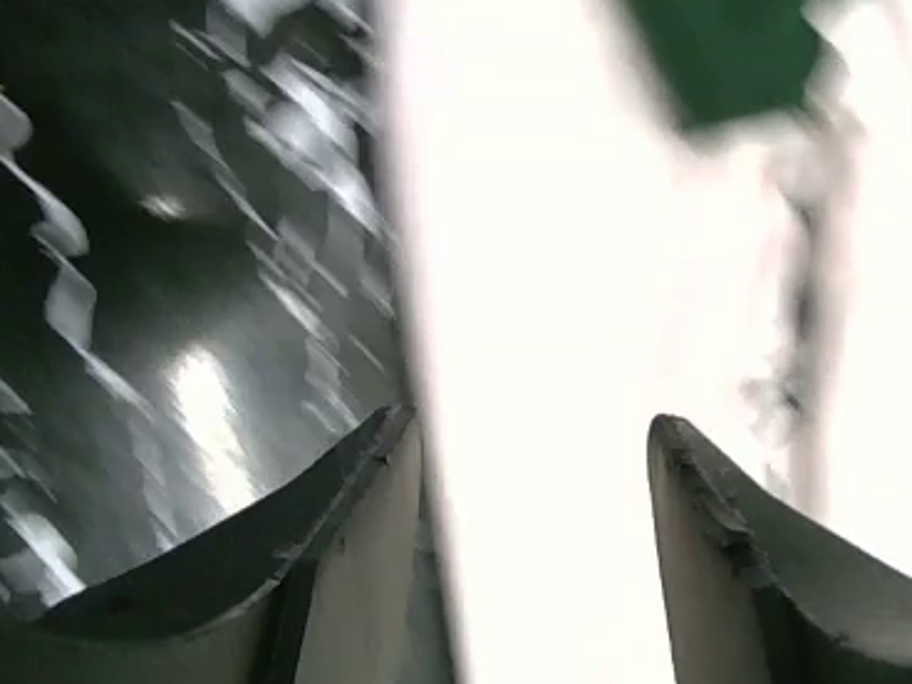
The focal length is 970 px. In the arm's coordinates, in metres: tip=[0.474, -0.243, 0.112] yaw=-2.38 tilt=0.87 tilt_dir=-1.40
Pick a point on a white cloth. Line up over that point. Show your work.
White cloth: pixel (600, 261)
Where the gripper would land: (300, 323)
Offset right in the picture ≈ 0.087 m
Offset up in the picture ≈ 0.010 m
Picture right, in the arm's axes = (cos(yaw), sin(yaw)) = (cos(-2.38), sin(-2.38)) = (-0.724, -0.690)
Picture up, in the arm's axes = (-sin(yaw), cos(yaw)) = (0.690, -0.724)
Move = offset right × picture right + offset up × picture up = 0.087 × (-0.724, -0.690) + 0.010 × (0.690, -0.724) = (-0.056, -0.067) m
New position = tip + move = (0.474, -0.243) + (-0.056, -0.067) = (0.418, -0.310) m
Length of the move = √((-0.056)² + (-0.067)²) = 0.087 m
Lined up to begin with (within 0.02 m)? 0.087 ≥ 0.02, so no
